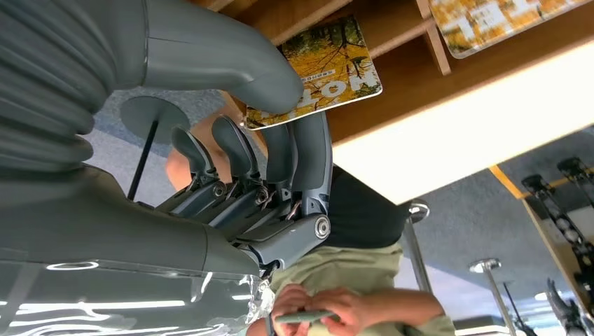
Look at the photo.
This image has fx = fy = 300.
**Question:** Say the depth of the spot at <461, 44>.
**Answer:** approximately 0.12 metres

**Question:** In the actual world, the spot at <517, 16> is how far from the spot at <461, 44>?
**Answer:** approximately 0.02 metres

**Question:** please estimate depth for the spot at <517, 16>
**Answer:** approximately 0.11 metres

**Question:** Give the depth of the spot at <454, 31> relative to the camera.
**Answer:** approximately 0.12 metres

